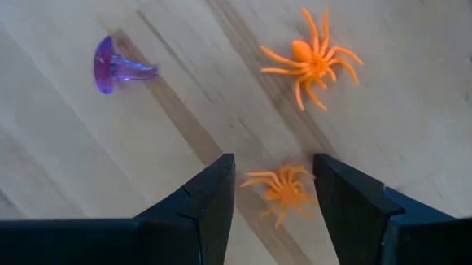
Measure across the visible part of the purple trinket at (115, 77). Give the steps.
Real span ≈ 1.8 cm
Opposite edges: (105, 94), (128, 58)
Apparent span = √((128 - 105)² + (94 - 58)²) = 43 px
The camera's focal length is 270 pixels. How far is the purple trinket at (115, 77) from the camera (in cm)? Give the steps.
Depth = focal length · real span / apparent span = 270 · 1.8 / 43 = 11.3 cm
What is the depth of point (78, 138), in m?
0.136
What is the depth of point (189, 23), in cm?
10.2
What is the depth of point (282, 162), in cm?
11.4
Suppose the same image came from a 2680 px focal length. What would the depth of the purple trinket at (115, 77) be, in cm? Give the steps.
Depth = focal length · real span / apparent span = 2680 · 1.8 / 43 = 112.2 cm
